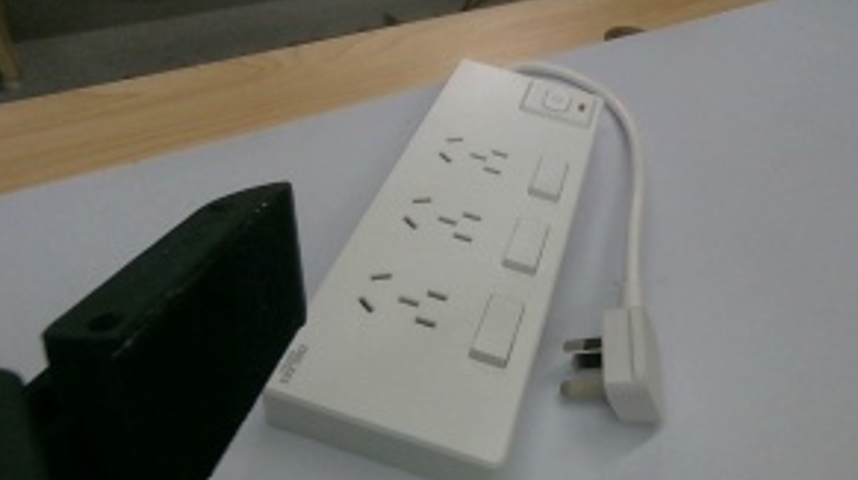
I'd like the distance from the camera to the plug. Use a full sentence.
The camera sees the plug at a depth of 9 inches.
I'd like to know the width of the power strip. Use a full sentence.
In reality, the power strip is 3 inches wide.
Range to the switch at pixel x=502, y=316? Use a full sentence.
The depth at the switch at pixel x=502, y=316 is 10 inches.
